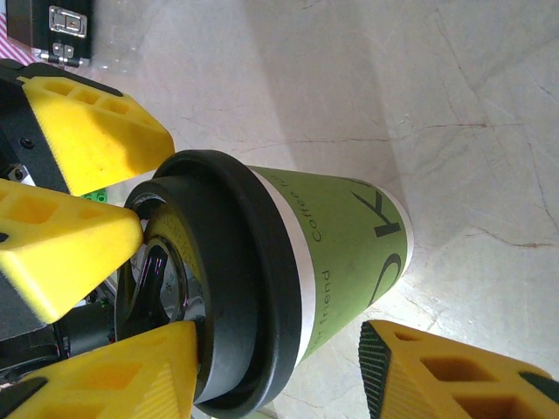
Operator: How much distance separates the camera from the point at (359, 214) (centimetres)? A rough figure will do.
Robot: 13 cm
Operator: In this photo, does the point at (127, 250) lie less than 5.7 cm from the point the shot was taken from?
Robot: no
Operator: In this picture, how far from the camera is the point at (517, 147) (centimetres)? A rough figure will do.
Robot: 14 cm
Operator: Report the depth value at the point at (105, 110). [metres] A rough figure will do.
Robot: 0.15 m
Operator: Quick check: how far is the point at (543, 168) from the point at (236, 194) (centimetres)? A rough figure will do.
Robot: 12 cm
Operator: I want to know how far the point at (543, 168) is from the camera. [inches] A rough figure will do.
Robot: 5 in
